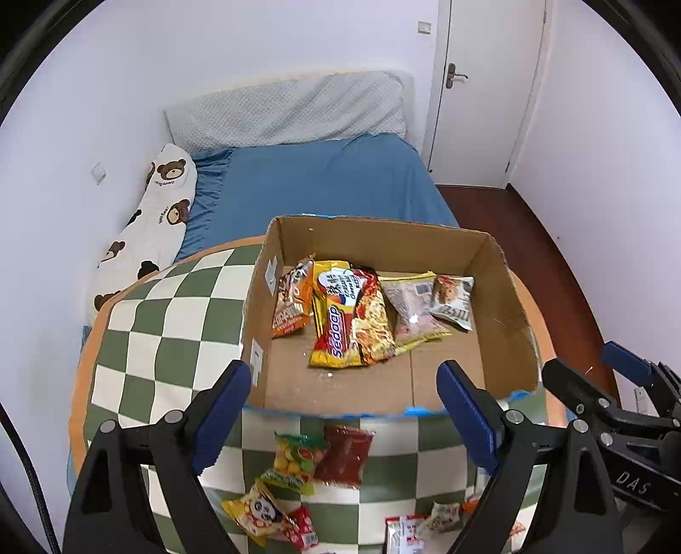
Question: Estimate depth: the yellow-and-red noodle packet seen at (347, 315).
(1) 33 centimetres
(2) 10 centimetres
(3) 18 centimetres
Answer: (1) 33 centimetres

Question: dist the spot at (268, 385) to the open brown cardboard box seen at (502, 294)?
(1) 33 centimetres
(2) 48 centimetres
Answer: (1) 33 centimetres

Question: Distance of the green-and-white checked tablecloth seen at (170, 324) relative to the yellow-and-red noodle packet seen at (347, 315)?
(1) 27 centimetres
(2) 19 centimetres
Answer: (1) 27 centimetres

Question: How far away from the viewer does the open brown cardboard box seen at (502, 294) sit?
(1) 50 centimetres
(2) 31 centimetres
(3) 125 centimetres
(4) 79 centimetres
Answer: (2) 31 centimetres

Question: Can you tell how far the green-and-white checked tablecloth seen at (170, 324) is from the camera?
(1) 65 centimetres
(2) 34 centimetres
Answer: (2) 34 centimetres

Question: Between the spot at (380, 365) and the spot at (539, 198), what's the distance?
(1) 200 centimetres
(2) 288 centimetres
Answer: (1) 200 centimetres

